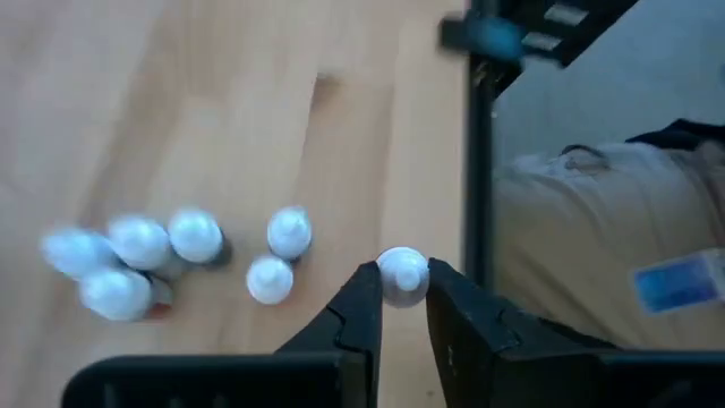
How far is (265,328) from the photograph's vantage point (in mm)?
166

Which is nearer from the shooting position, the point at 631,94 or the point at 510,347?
the point at 510,347

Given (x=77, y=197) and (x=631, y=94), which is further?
(x=631, y=94)

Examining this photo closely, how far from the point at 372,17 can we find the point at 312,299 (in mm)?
179

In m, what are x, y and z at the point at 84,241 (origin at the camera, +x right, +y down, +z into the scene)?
(-0.098, 0.012, 0.127)

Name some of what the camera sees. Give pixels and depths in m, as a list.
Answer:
- black frame rail [478,170]: 0.213 m

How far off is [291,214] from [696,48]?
1917mm

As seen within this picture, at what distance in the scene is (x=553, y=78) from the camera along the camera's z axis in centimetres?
121.8

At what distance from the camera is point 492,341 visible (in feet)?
0.203

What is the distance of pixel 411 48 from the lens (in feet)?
0.764

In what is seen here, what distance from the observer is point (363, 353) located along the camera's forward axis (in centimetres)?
5.9

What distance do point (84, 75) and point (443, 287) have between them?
0.693 ft

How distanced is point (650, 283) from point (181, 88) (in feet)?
1.785

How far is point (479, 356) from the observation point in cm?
6.5

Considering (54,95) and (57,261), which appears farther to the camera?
(54,95)

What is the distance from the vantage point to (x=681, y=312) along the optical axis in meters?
0.435

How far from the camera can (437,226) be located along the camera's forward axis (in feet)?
0.647

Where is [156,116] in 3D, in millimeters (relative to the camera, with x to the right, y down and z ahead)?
(-107, -48, 188)
